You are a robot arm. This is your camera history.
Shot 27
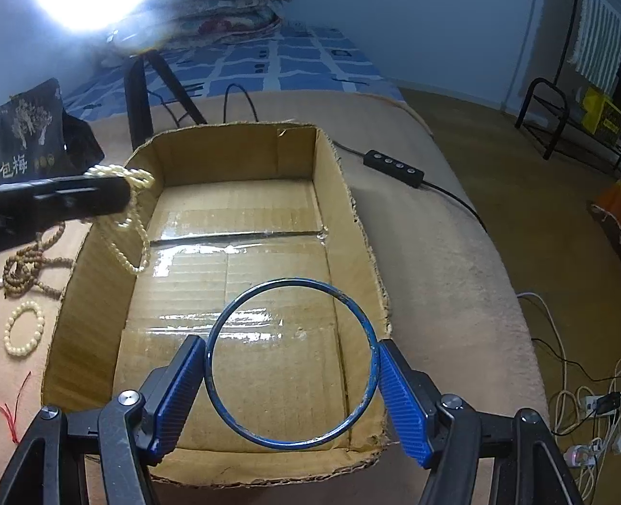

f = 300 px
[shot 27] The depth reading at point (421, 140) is 38.2cm.
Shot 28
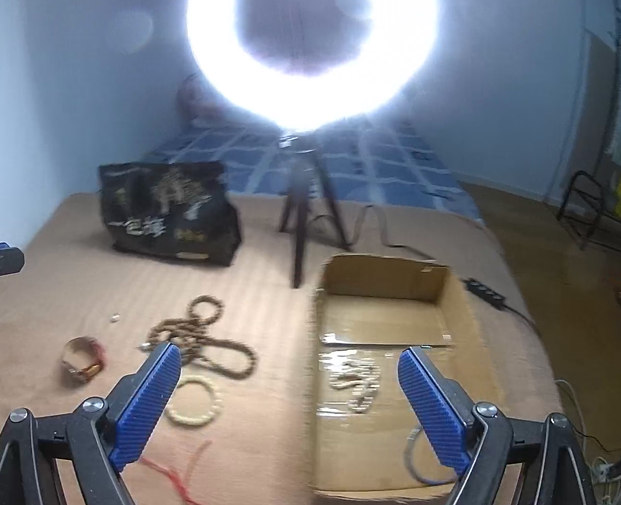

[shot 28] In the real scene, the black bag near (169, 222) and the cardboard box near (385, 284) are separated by 31.2cm, point to point.
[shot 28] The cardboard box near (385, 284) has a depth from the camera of 36.4cm.
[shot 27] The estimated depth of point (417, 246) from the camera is 24.9cm.
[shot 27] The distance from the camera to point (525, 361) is 18.6cm.
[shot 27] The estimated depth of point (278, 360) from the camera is 17.4cm.
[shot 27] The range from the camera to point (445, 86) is 140.8cm.
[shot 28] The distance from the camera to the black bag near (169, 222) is 39.4cm.
